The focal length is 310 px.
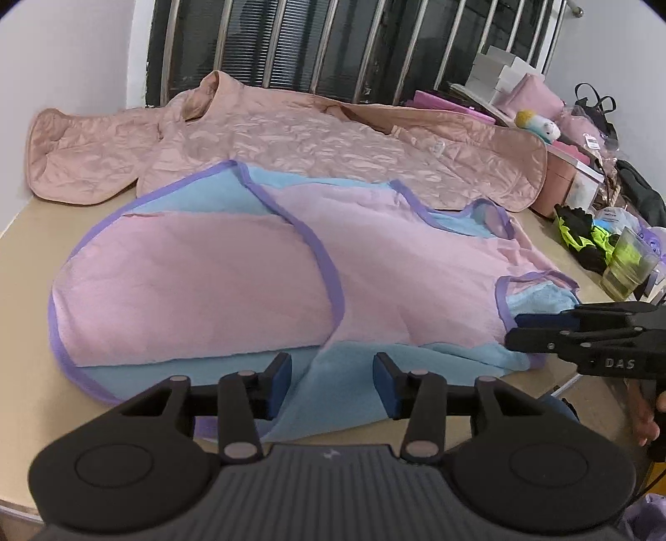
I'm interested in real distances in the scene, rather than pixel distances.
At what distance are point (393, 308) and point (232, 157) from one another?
0.974ft

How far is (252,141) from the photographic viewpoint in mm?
445

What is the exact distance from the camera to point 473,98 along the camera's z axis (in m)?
0.729

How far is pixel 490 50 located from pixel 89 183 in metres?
1.123

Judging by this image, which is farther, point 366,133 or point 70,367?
point 366,133

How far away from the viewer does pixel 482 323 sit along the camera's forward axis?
23.2 cm

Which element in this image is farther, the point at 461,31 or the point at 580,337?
the point at 461,31

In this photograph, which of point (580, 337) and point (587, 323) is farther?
point (587, 323)

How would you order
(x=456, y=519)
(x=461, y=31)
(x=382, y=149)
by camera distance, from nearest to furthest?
(x=456, y=519), (x=382, y=149), (x=461, y=31)

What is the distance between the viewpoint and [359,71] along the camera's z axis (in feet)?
2.425

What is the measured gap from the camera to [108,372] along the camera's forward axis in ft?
0.456

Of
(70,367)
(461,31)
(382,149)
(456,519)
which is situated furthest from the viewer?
(461,31)

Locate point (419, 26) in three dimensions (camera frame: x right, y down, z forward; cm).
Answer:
(25.3, -75.3, 65.1)

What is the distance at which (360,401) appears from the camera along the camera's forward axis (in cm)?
16.1

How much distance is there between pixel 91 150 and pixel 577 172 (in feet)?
2.867

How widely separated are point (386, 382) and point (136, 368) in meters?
0.137

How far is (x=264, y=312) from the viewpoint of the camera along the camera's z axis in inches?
7.92

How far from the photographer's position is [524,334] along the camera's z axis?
19.8cm

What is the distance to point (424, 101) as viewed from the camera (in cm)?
77.5

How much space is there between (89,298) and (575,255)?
655 millimetres

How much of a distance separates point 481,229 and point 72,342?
0.450m

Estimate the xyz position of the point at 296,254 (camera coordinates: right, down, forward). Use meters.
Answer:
(-0.030, -0.024, 0.254)

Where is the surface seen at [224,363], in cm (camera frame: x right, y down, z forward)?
(-6.2, 4.5, 16.6)
